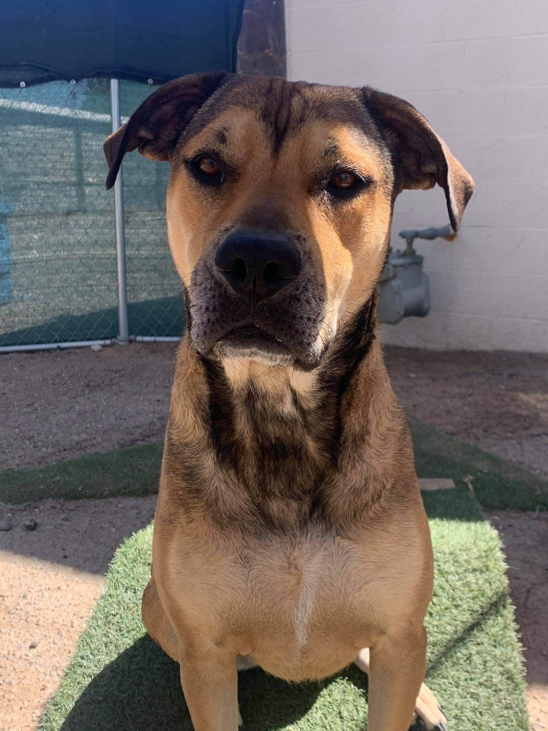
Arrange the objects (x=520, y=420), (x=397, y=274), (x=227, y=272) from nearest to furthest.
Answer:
(x=227, y=272), (x=520, y=420), (x=397, y=274)

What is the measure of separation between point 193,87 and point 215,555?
1.35 m

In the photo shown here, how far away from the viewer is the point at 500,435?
4853 mm

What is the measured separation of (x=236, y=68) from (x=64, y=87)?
1.57 metres

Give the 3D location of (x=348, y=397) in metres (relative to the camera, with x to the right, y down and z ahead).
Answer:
(0.20, 0.09, 1.90)

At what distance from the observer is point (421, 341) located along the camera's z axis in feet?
22.5

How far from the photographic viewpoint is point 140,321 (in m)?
7.23

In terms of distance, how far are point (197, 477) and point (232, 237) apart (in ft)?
2.17

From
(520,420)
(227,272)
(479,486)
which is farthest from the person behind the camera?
(520,420)

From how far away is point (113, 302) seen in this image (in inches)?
281

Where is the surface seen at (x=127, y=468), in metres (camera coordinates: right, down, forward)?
(-0.91, 0.64, 4.34)

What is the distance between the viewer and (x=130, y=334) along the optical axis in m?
7.24

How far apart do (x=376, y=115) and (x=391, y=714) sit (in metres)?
1.67

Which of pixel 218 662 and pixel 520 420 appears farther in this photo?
pixel 520 420

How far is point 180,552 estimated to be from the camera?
5.89 ft

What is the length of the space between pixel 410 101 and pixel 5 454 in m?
4.50

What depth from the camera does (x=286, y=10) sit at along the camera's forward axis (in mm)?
6620

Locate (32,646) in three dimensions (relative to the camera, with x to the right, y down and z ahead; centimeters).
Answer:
(-98, 114, 279)

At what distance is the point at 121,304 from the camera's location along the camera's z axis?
704cm

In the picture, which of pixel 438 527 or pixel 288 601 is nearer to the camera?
pixel 288 601

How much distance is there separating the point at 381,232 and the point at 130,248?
5.33 m

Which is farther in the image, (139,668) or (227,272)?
(139,668)

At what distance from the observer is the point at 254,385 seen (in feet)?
6.23
